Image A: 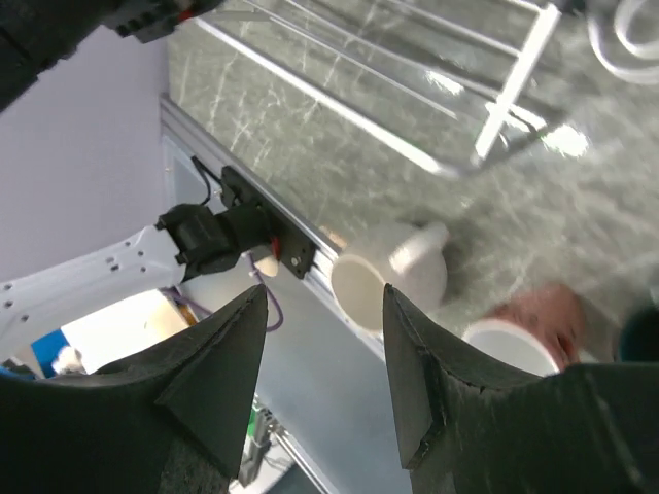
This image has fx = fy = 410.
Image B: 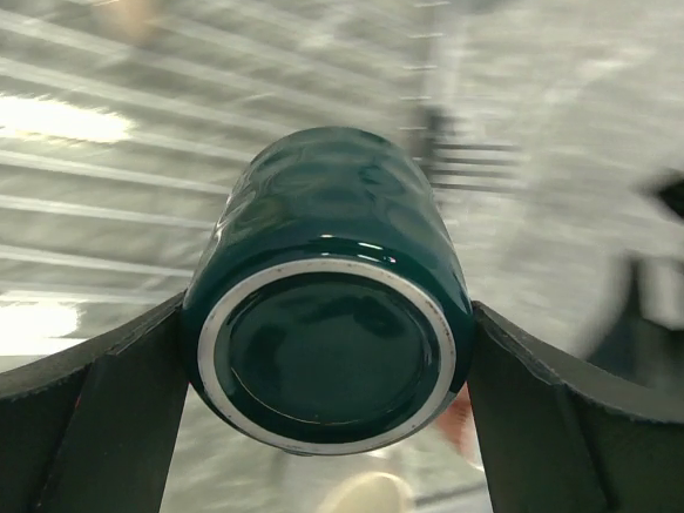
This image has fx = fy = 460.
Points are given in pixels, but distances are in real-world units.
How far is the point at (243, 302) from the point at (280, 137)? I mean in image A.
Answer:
16 inches
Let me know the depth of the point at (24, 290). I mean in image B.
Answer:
12 inches
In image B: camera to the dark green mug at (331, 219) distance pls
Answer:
4 inches
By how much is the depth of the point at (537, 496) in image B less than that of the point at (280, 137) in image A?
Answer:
16 inches
